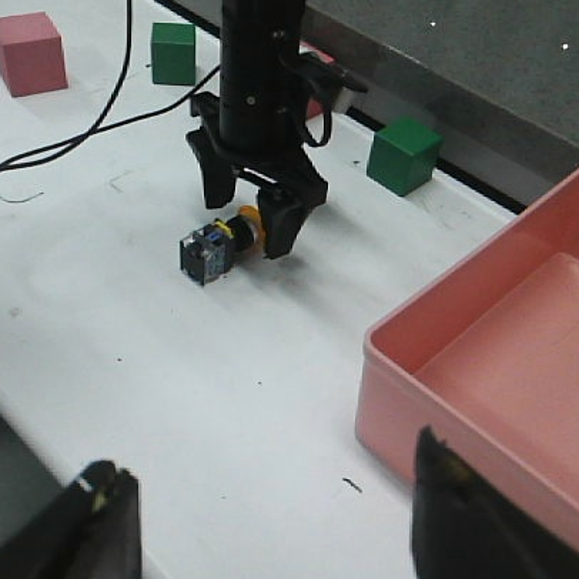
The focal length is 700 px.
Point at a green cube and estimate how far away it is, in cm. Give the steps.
Position in the image: (407, 146)
Endpoints: (387, 187), (418, 125)
Apparent size = √((418 − 387)² + (187 − 125)²) = 69 px
Physical size ≈ 6.5 cm
Depth = focal length × physical size ÷ apparent size = 700 × 6.5 ÷ 69 = 65.9 cm
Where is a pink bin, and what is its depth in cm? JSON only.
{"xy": [558, 358], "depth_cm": 55.7}
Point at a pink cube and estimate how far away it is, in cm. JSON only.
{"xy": [26, 39], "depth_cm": 71.1}
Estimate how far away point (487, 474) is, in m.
0.406
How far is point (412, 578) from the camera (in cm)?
43.7
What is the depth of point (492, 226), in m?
0.665
